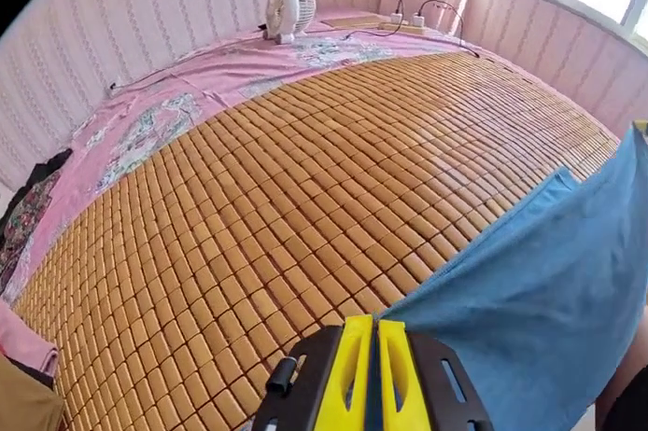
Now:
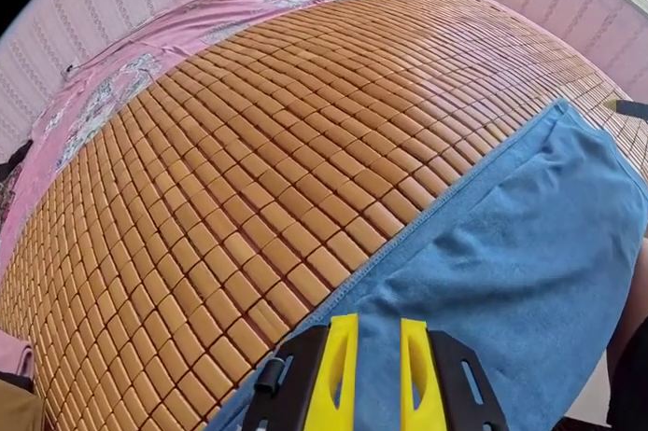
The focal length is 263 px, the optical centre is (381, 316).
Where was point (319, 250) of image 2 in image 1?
[331, 313]
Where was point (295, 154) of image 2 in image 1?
[317, 224]
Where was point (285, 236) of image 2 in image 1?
[303, 298]
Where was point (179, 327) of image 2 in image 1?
[205, 363]
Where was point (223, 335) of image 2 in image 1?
[243, 375]
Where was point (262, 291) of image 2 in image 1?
[280, 343]
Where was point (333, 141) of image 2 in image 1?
[350, 214]
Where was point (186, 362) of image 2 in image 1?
[208, 393]
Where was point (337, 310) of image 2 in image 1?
hidden
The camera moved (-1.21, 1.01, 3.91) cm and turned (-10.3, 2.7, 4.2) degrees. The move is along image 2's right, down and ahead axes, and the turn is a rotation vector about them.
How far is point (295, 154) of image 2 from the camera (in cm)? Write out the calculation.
In image 1: (317, 224)
Lens distortion: too large to triangulate
Depth by eye: about 22.6 cm
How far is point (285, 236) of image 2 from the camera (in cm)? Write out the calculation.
In image 1: (303, 298)
Lens distortion: too large to triangulate
Depth by eye: about 20.7 cm
